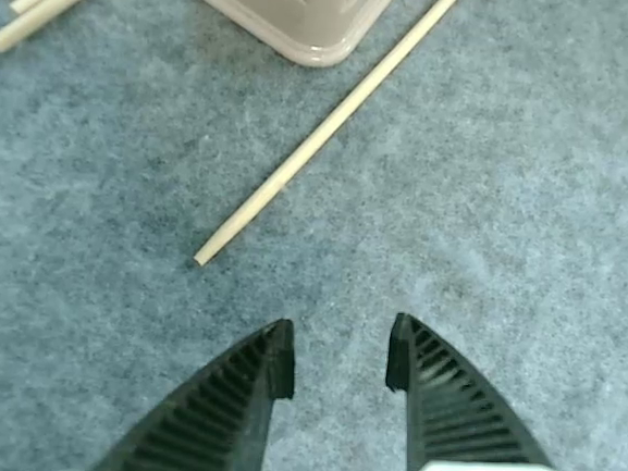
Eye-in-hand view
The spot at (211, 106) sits 7 in from the camera.
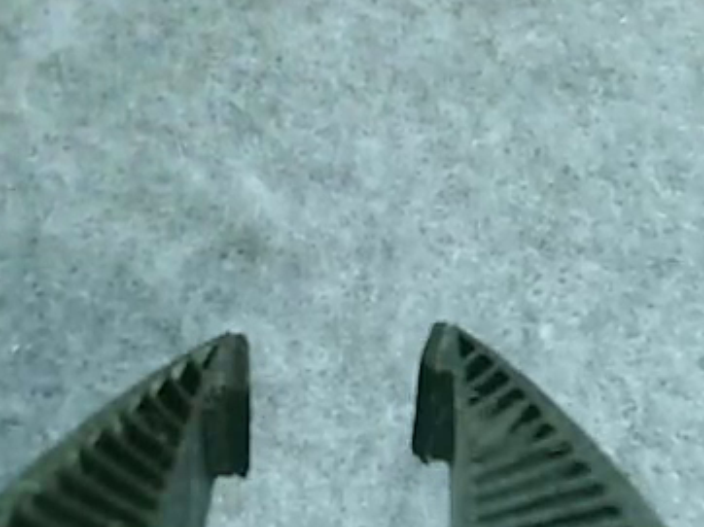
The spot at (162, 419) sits 4 in from the camera.
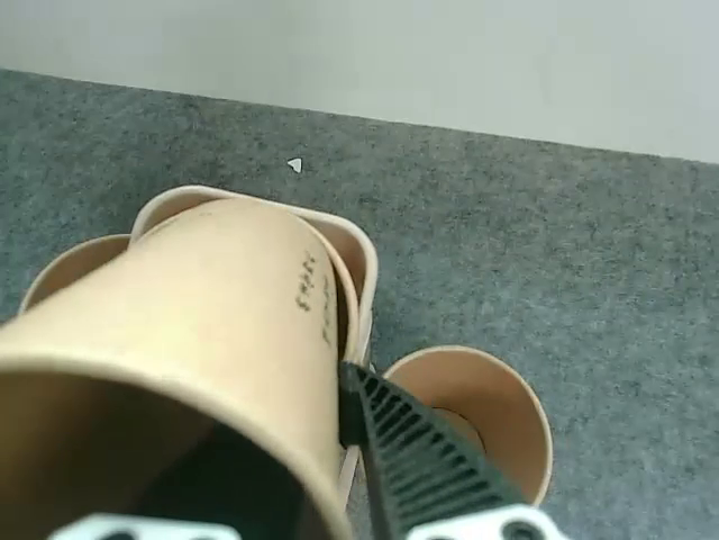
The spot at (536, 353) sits 12 in from the camera.
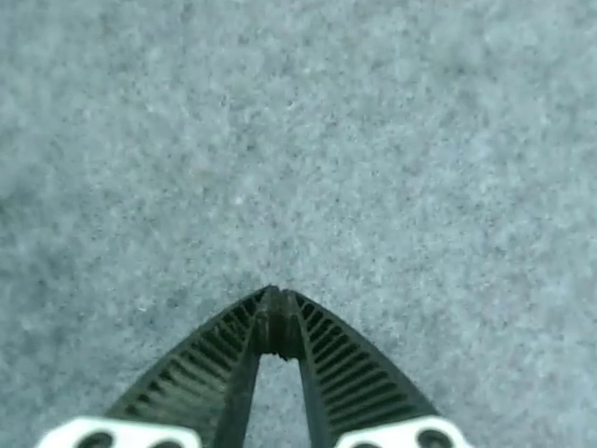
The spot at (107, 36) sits 6 in from the camera.
